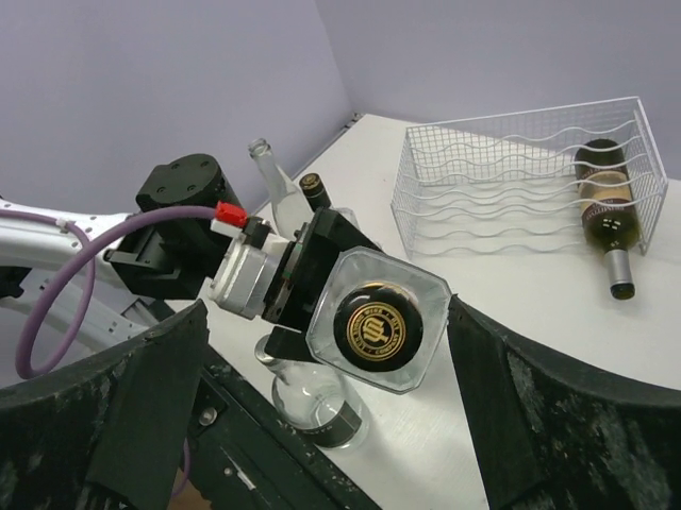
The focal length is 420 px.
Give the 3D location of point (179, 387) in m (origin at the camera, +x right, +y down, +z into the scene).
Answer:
(-0.048, 0.038, 0.121)

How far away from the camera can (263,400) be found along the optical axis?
0.682m

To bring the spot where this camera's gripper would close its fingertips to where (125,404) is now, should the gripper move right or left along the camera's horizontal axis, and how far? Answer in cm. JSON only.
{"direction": "left", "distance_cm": 4.2}

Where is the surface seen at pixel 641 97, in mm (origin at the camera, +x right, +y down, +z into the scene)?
(474, -255, 656)

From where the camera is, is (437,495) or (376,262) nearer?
(376,262)

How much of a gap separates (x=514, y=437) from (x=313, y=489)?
21.97 inches

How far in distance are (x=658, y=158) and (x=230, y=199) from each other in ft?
1.882

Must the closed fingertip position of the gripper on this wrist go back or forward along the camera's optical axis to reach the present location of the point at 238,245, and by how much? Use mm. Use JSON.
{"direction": "forward", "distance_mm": 111}

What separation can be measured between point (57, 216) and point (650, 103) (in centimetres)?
83.0

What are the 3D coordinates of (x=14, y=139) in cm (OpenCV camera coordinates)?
(-53.4, -19.1, 67.0)

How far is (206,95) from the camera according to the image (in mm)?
872

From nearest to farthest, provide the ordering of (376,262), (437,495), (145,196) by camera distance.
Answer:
1. (376,262)
2. (145,196)
3. (437,495)

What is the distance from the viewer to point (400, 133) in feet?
3.362

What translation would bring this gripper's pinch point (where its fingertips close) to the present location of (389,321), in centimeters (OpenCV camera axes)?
(2.7, 0.9, 3.8)

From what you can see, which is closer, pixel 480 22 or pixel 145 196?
pixel 145 196

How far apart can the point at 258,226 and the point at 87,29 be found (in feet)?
2.205

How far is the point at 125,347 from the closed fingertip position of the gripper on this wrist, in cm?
6.7

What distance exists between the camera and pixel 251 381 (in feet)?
2.326

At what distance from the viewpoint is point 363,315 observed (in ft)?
0.623

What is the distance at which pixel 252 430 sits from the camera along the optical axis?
0.652 meters

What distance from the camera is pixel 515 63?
0.754 m

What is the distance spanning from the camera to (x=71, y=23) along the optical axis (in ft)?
2.202

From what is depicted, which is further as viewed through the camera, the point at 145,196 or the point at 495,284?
the point at 495,284

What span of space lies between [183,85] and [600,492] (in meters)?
0.929

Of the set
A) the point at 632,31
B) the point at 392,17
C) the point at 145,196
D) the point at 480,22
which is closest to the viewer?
the point at 145,196

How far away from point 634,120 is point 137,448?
0.802m

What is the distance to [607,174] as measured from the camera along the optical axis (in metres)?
0.649
